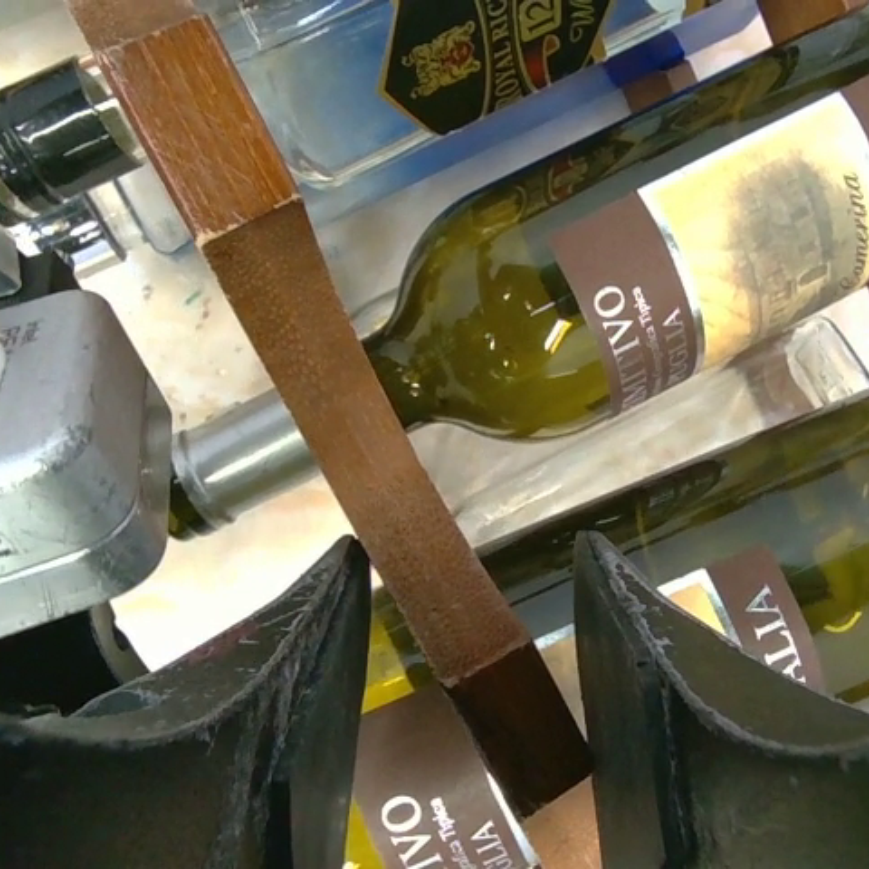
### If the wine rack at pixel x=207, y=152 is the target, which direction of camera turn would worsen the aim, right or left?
Right.

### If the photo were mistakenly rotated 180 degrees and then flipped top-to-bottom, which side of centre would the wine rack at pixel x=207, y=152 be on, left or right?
Right.

